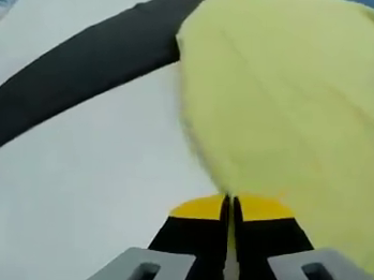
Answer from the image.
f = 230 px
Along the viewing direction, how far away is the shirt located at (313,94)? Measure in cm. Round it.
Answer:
16 centimetres
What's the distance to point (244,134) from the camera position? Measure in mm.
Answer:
149 millimetres
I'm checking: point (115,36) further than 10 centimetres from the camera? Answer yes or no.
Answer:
Yes
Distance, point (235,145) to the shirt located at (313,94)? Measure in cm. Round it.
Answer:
8 centimetres
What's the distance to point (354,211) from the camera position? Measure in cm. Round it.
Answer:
11 centimetres
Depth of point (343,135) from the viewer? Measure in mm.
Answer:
138 millimetres
